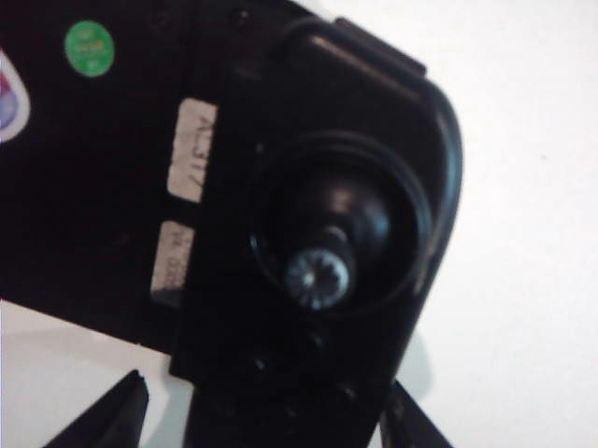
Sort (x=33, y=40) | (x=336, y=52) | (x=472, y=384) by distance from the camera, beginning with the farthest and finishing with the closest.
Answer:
(x=472, y=384)
(x=33, y=40)
(x=336, y=52)

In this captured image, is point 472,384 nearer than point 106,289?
No

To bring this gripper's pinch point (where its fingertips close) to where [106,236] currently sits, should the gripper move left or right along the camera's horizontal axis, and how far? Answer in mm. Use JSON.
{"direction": "left", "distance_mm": 37}

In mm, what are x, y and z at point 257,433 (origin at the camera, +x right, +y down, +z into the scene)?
(-10, 43, 87)

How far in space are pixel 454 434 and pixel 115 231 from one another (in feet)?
0.39

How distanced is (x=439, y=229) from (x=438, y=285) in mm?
58

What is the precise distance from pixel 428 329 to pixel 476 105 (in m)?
0.06

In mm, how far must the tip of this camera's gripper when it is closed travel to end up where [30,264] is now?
66

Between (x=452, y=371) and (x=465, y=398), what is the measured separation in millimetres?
10

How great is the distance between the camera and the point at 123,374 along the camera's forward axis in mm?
155

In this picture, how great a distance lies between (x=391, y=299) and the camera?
72mm

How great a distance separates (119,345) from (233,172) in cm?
10.8

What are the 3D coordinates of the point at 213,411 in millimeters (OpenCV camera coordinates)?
(-19, 39, 87)

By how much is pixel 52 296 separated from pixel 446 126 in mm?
103

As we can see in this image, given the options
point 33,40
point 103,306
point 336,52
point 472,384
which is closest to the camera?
point 336,52

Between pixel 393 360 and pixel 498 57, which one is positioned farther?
pixel 498 57

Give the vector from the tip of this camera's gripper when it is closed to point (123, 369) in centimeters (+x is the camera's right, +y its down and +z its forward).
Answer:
(-5.6, 1.5, 5.8)

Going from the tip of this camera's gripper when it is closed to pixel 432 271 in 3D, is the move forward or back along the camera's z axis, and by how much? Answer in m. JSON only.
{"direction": "back", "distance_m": 0.025}

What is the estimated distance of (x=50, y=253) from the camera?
4.12 inches

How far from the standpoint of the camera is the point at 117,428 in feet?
0.28

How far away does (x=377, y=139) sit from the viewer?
0.07 m

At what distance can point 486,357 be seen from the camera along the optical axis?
125 millimetres

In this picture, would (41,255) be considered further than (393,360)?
Yes

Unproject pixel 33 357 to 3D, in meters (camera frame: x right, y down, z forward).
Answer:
(-0.102, 0.051, 0.160)

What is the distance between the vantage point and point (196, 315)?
0.08 m

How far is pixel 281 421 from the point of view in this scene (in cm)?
8.5

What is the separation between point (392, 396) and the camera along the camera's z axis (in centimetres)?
9.1
